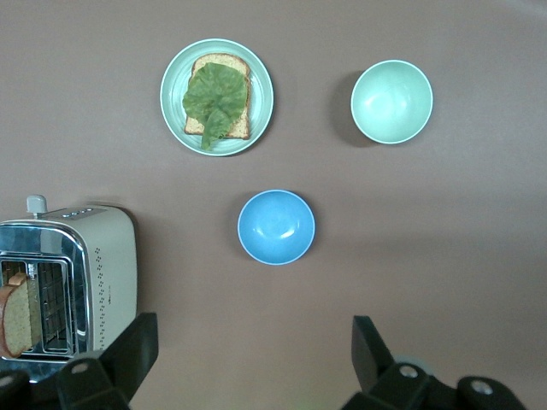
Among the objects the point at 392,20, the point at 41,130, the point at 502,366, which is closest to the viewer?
the point at 392,20

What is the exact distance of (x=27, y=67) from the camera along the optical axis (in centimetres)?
59.9

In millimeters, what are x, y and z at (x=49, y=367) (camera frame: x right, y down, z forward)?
(-337, 237, 489)

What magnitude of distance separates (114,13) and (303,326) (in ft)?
2.240

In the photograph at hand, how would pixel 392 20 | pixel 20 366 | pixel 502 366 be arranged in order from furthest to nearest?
pixel 502 366
pixel 392 20
pixel 20 366

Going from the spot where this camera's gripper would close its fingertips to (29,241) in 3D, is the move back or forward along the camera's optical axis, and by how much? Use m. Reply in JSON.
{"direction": "forward", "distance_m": 0.291}

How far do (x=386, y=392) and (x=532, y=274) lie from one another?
0.716 meters

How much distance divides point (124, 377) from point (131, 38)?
0.630 meters

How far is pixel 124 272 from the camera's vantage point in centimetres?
58.0

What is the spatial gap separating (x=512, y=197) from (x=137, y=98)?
0.721 metres

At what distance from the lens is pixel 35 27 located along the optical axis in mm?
589

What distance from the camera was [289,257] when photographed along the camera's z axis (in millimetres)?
595

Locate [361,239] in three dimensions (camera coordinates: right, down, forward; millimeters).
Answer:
(163, 59, 636)

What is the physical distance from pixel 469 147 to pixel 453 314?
12.86 inches

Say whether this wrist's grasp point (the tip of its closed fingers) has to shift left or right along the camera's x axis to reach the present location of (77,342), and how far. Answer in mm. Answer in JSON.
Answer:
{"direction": "left", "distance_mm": 287}

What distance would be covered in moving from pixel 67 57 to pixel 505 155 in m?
0.820

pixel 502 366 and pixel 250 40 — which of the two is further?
pixel 502 366

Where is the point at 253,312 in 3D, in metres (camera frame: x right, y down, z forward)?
(-0.046, 0.207, 0.662)

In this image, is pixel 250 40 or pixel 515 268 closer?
pixel 250 40

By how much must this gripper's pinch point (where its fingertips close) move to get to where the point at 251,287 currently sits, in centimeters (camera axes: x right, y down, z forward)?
(-3.8, 9.4, 49.1)

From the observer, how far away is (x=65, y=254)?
0.465 metres

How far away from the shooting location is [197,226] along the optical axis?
2.098ft

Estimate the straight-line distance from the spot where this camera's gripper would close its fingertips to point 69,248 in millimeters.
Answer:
411

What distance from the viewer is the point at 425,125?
60.1 centimetres

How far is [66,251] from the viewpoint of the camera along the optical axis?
0.464 m

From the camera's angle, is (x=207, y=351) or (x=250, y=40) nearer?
(x=250, y=40)

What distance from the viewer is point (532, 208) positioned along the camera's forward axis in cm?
61.7
